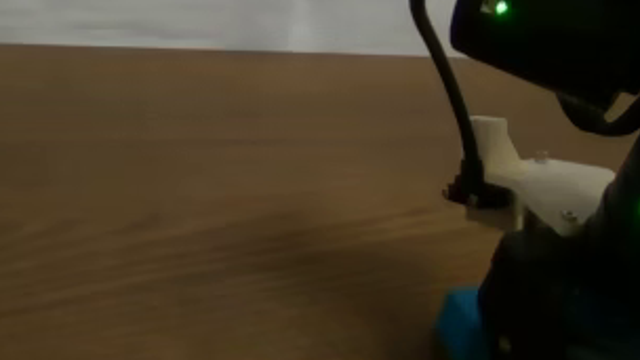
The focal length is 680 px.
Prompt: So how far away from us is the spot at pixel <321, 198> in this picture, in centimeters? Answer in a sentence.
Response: From where the picture was taken, the spot at pixel <321, 198> is about 47.2cm away.

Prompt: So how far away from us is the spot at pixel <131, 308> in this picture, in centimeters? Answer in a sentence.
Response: From where the picture was taken, the spot at pixel <131, 308> is about 34.9cm away.

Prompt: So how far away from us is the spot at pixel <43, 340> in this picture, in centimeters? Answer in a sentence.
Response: From where the picture was taken, the spot at pixel <43, 340> is about 31.7cm away.

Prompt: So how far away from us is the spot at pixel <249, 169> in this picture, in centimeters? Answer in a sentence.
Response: From where the picture was taken, the spot at pixel <249, 169> is about 48.4cm away.

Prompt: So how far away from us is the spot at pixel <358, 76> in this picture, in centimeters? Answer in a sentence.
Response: From where the picture was taken, the spot at pixel <358, 76> is about 66.6cm away.

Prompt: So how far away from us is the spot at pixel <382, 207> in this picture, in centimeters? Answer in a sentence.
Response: From where the picture was taken, the spot at pixel <382, 207> is about 48.1cm away.

